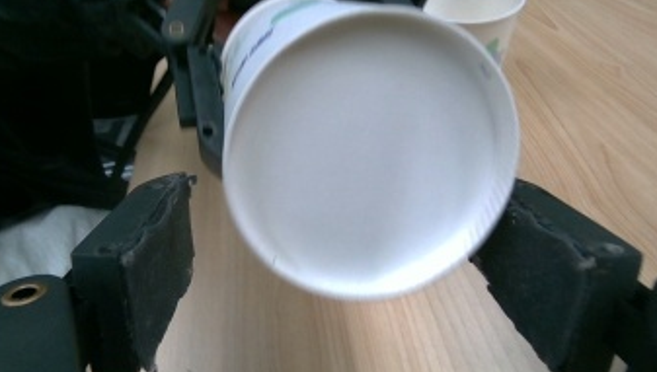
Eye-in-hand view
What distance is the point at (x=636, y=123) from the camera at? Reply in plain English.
I'd estimate 12.3 inches.

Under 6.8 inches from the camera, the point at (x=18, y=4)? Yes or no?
No.

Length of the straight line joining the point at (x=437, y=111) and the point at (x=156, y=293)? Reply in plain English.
roughly 2.5 inches

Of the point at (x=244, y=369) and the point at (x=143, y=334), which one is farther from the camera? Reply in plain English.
The farther one is the point at (x=244, y=369).

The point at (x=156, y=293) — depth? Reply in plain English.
Looks like 3.0 inches.

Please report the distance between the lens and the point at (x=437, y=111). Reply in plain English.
It's 3.3 inches away.

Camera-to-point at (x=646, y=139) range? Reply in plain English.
The camera is 11.9 inches from the point at (x=646, y=139).

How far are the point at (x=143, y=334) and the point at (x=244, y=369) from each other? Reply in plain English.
It comes to 6.8 inches.

